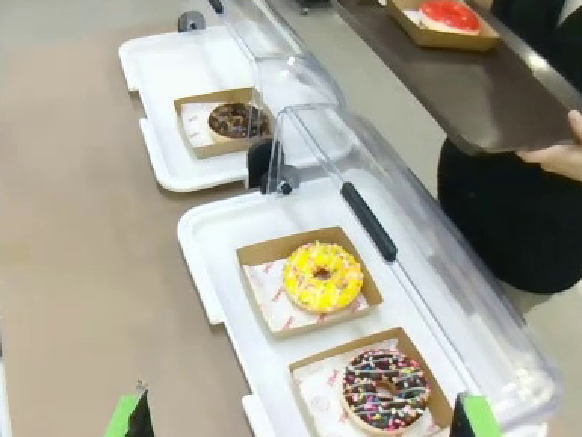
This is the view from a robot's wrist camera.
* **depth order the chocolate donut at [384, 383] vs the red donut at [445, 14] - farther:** The red donut
